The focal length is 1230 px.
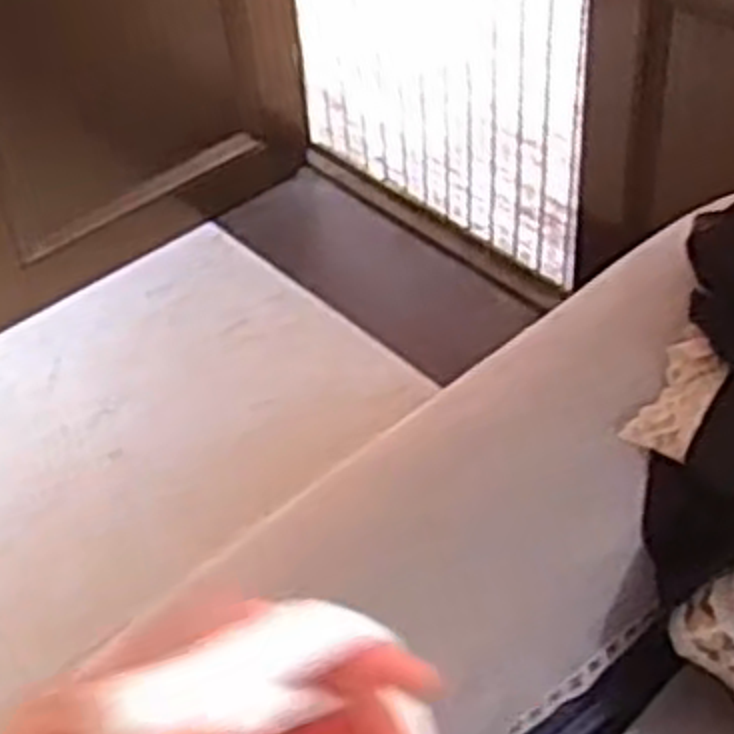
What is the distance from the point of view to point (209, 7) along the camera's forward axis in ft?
7.52

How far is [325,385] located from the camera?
2.04 metres

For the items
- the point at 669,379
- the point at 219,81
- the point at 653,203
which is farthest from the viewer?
the point at 219,81

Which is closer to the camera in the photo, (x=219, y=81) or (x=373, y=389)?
(x=373, y=389)

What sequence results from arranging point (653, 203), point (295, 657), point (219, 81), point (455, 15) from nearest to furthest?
1. point (295, 657)
2. point (653, 203)
3. point (455, 15)
4. point (219, 81)

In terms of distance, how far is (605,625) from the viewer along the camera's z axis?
1095 millimetres

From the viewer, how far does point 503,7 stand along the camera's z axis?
6.614 feet

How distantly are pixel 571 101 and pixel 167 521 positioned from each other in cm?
94.1

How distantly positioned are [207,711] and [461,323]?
2047 mm

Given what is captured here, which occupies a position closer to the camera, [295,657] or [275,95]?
[295,657]

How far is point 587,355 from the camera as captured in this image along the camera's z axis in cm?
102.3

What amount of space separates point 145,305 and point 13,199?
331 millimetres

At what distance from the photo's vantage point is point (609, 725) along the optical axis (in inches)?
44.48

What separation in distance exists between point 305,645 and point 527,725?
0.87 metres

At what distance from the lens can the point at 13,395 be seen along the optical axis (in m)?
2.15

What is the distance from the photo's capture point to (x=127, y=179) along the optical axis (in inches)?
97.33

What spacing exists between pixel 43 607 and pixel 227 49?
3.760ft

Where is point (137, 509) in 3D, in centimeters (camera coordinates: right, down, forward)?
(-35.1, 21.6, 187.6)

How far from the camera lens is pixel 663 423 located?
97.9 cm

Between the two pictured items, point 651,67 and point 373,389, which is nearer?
point 651,67

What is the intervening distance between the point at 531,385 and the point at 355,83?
1.53 m

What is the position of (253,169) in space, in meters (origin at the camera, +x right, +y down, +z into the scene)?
(-0.232, -0.402, 2.497)

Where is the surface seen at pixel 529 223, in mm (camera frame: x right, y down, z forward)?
(293, -261, 2239)
